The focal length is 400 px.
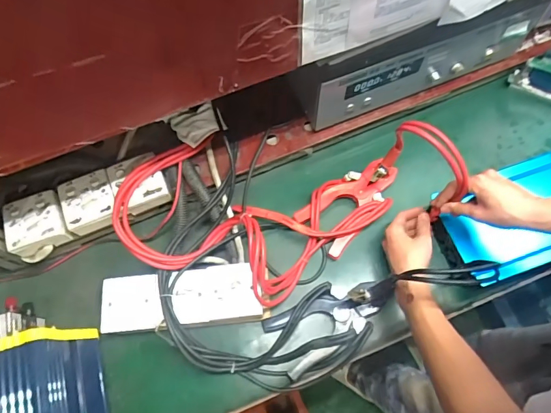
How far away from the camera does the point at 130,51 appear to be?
43.4 centimetres

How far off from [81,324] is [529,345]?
847mm

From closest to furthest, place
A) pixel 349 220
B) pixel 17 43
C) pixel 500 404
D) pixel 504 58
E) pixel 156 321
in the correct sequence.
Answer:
pixel 17 43 → pixel 500 404 → pixel 156 321 → pixel 349 220 → pixel 504 58

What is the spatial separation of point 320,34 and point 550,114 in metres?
0.621

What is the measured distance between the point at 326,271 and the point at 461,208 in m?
0.253

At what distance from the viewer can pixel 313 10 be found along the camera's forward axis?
467 millimetres

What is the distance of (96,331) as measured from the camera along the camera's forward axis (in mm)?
647

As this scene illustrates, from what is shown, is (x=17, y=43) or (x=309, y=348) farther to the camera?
(x=309, y=348)

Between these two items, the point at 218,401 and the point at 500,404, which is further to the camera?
the point at 218,401

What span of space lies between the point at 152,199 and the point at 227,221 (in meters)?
0.131

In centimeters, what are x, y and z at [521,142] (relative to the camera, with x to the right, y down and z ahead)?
(49.9, -12.9, 81.9)

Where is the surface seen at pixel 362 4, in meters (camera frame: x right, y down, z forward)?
(0.105, -0.243, 0.484)

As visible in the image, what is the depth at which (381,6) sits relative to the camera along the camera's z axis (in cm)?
50.0

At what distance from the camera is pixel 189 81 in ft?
1.586

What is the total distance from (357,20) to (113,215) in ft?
1.523

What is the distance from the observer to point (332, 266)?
73.9 centimetres

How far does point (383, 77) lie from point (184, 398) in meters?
0.636

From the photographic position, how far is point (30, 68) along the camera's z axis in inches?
14.90

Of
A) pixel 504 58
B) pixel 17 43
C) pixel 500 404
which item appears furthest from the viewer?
pixel 504 58

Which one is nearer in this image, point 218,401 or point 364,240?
point 218,401

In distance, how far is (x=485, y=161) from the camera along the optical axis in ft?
2.684

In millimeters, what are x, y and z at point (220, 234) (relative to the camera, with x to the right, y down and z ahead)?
(-95, 48, 697)

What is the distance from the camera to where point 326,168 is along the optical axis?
32.35 inches
